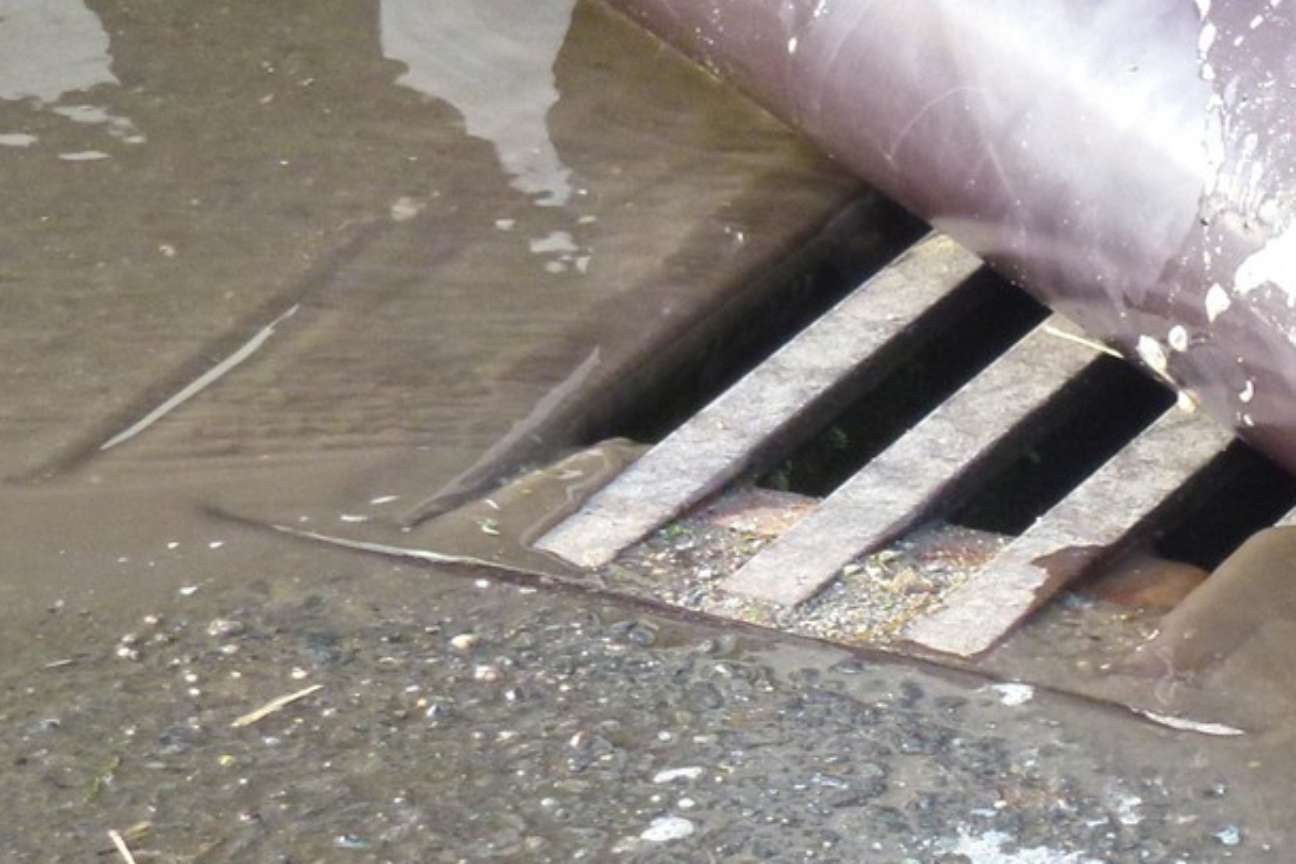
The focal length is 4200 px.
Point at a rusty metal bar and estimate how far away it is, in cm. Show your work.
Pixel: (767, 405)
Edges: (562, 558), (967, 252)
Size in pixels = √((967 − 562)² + (558 − 252)²) = 508 px
Real size ≈ 19.0 cm
Distance from the camera = focal length × real size / size in pixels = 4200 × 19.0 / 508 = 157.1 cm
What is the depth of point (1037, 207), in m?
1.539
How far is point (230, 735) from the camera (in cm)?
141.6
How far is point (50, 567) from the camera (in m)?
1.489
